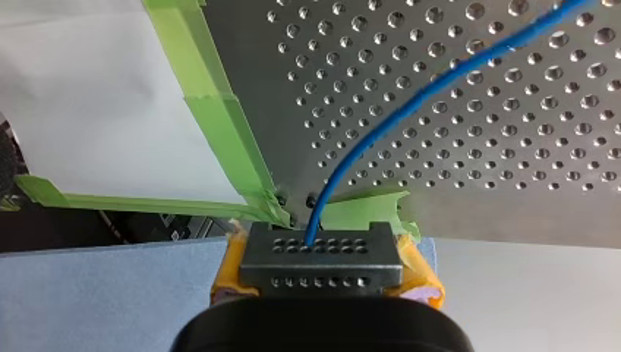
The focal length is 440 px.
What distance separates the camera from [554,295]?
0.40 meters

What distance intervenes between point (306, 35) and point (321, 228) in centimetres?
19.0

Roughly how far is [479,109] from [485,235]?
130 mm

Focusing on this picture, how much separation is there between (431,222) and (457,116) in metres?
0.11

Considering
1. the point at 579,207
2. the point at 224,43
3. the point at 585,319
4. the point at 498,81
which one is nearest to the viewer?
the point at 498,81

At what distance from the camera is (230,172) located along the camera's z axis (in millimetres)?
385

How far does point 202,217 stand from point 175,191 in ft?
2.00

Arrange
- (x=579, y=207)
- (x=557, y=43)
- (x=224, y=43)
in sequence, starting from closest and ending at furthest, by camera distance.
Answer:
(x=557, y=43) → (x=224, y=43) → (x=579, y=207)

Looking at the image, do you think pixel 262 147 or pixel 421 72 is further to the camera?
pixel 262 147

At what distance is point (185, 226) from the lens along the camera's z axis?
100.1cm

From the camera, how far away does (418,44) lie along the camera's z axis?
24.9cm

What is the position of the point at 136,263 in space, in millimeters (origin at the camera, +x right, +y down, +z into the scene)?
(-185, 79, 466)

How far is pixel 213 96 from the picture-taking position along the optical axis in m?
0.32

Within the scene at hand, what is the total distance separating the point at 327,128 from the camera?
31.4cm

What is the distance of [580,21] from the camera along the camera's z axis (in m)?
0.22

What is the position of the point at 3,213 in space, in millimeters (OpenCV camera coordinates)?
(-457, 37, 653)

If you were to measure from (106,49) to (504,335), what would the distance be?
18.34 inches

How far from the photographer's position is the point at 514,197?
1.044ft

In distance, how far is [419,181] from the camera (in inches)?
13.04

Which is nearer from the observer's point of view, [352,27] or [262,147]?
[352,27]

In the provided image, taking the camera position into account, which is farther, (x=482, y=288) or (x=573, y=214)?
(x=482, y=288)

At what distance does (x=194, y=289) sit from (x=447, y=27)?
37.3 cm

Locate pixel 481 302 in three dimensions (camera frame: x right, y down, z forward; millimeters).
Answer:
(168, 114, 440)
